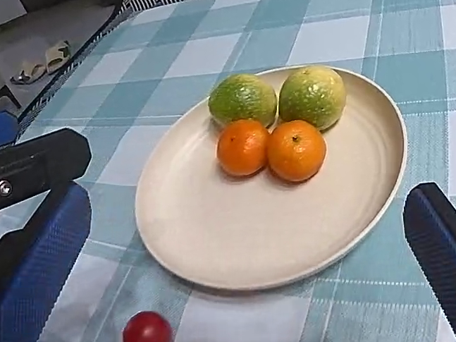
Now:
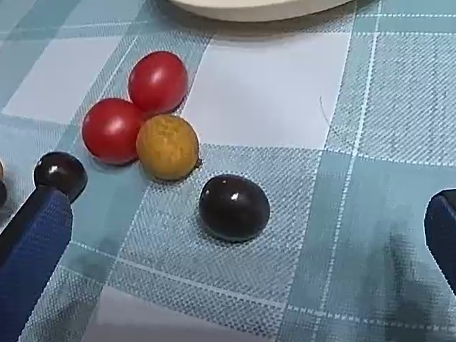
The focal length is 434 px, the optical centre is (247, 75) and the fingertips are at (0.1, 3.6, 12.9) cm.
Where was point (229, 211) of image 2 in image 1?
out of view
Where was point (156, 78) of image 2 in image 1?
[146, 334]
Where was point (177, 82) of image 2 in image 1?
[162, 337]
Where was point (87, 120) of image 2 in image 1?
out of view
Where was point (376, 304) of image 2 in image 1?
out of view
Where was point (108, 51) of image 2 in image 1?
[107, 277]
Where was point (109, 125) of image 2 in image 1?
out of view
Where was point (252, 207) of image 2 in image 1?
out of view
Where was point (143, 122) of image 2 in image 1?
out of view
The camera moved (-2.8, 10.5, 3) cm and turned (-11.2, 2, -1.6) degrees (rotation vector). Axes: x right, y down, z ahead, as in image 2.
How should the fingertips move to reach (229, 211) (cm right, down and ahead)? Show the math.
Same point in image 1: out of view, so can't triangulate
Depth by eye ≈ 14.7 cm
Right of the camera ≈ -0.6 cm
Down from the camera ≈ 4.8 cm
From the fingertips = (right, down, depth) − fingertips = (-0.6, 4.8, 14.7) − (0.1, 3.6, 12.9) = (-0.7, 1.2, 1.8) cm
Would closing now pinch that exact spot? maybe
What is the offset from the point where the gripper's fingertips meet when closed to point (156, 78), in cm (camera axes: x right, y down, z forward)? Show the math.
Same point in image 1: (146, 334)
Lens distortion: too large to triangulate
Depth by eye ≈ 19.9 cm
Right of the camera = (x − centre x) × depth / focal length = (156 − 247) × 19.9 / 434 = -4.2 cm
Down from the camera = (y − centre y) × depth / focal length = (78 − 75) × 19.9 / 434 = 0.1 cm
From the fingertips = (right, down, depth) − fingertips = (-4.2, 0.1, 19.9) − (0.1, 3.6, 12.9) = (-4.3, -3.5, 7.0) cm
Would closing now pinch that exact spot? no
